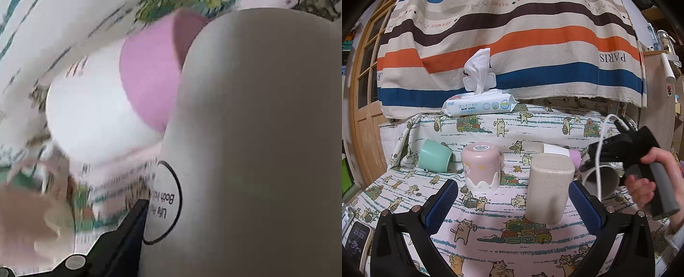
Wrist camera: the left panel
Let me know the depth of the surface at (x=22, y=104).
26.2 cm
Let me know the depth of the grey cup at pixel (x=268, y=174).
7.2 cm
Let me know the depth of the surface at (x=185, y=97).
9.4 cm
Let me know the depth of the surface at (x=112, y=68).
15.4 cm
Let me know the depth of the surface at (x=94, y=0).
17.5 cm
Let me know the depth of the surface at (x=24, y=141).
31.8 cm
